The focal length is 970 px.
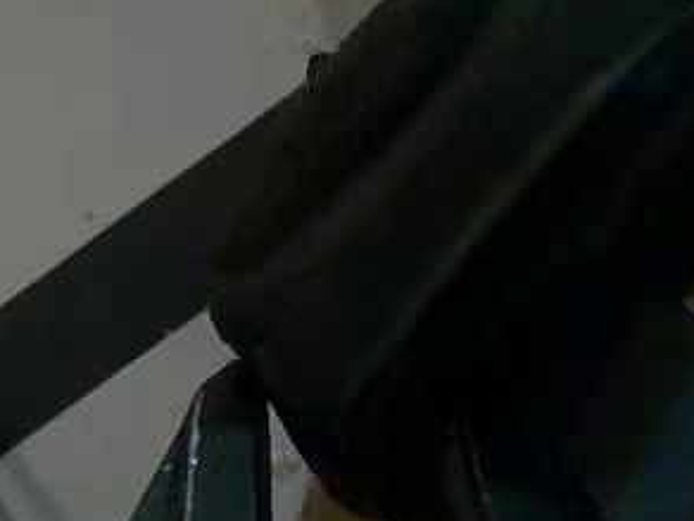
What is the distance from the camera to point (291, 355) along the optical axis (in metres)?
0.098

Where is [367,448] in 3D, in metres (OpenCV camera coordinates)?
(0.002, 0.018, 0.093)

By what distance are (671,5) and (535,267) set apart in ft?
0.102

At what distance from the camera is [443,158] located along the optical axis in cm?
10.0

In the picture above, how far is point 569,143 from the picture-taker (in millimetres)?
95

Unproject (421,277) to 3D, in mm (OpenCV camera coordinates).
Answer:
(7, 1, 94)

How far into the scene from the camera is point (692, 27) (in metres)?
0.099

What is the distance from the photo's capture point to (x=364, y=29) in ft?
0.380

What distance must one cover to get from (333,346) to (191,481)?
0.021m

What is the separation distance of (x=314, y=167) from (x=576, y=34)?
31 mm

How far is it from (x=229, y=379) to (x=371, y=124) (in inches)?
1.28

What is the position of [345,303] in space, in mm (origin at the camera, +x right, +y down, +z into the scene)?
(0, 4, 97)

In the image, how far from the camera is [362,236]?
100mm

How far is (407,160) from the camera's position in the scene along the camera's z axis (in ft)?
0.335

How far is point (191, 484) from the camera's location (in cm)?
8.2

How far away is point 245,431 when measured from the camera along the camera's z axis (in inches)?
3.46
